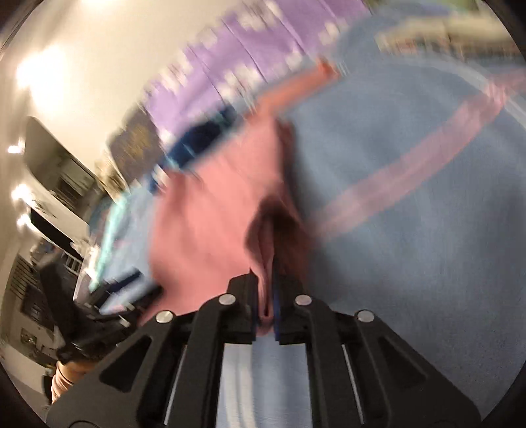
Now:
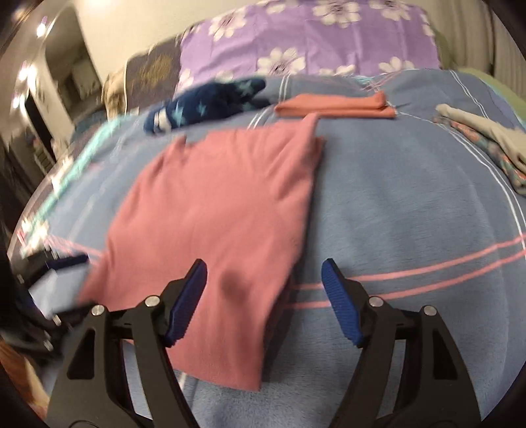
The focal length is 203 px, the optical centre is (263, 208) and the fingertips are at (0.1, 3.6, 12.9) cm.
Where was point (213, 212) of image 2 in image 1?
[225, 216]
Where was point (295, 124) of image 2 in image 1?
[264, 123]
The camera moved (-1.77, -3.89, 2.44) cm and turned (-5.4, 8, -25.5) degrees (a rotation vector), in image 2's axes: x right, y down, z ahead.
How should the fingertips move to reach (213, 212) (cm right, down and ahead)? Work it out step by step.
Same point in image 1: (225, 216)
Lens distortion: small
With the camera's turn undone = (225, 216) rotated by (5.4, -8, 25.5) degrees = (200, 173)
Parallax in y = 173 − 212 = -39 px
Pixels from centre = 173 − 208 = -35 px
Depth = (focal length × move down − pixels from centre × move ahead) / parallax = (203 × (-3.89) − (-35) × 2.44) / (-39) = (-789.67 − (-85.4)) / (-39) = -704.27 / (-39) = 18.1 cm
Right of the camera = (x − centre x) × depth / focal length = (213 − 263) × 18.1 / 203 = -4.5 cm
Down from the camera = (y − centre y) × depth / focal length = (212 − 208) × 18.1 / 203 = 0.4 cm
From the fingertips = (right, down, depth) − fingertips = (-4.5, 0.4, 18.1) − (0.1, 3.6, 12.9) = (-4.6, -3.2, 5.2) cm
Between the fingers? no
